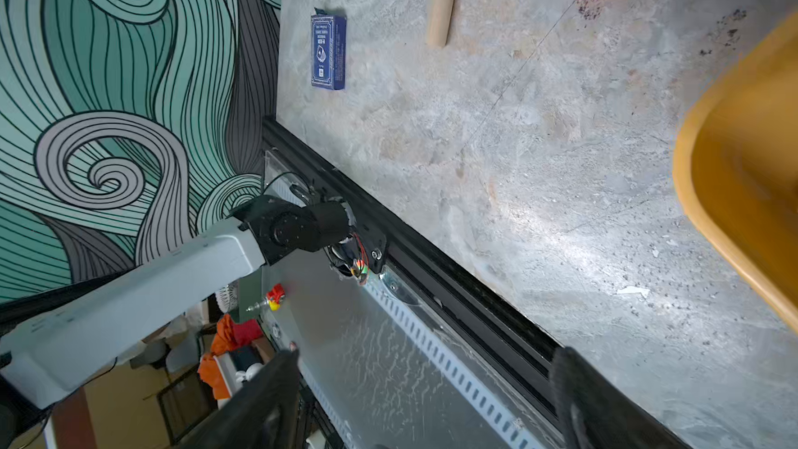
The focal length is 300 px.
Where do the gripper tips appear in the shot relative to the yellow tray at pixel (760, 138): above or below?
Below

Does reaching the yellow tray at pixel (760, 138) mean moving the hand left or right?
Right

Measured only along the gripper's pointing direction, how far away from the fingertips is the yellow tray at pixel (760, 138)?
About 4.6 in

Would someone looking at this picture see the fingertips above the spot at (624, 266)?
No

